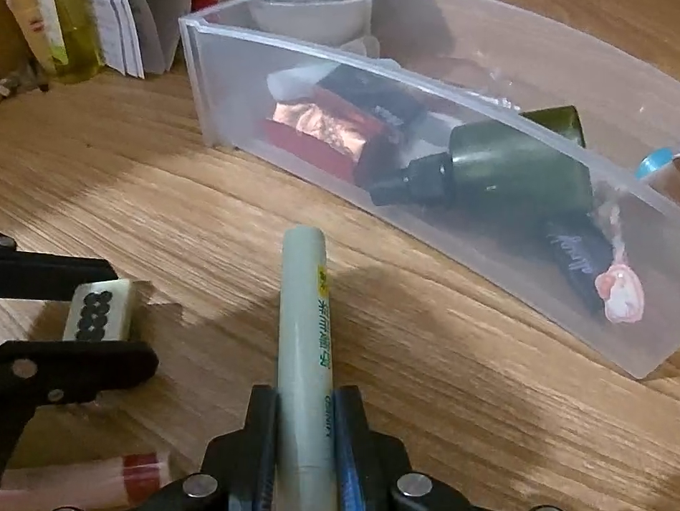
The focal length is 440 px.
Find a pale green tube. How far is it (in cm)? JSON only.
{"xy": [305, 461], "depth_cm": 10.3}
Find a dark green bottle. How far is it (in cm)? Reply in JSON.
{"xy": [492, 166], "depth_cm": 13.2}
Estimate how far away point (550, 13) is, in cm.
25.2
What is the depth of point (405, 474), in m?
0.082
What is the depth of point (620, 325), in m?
0.131
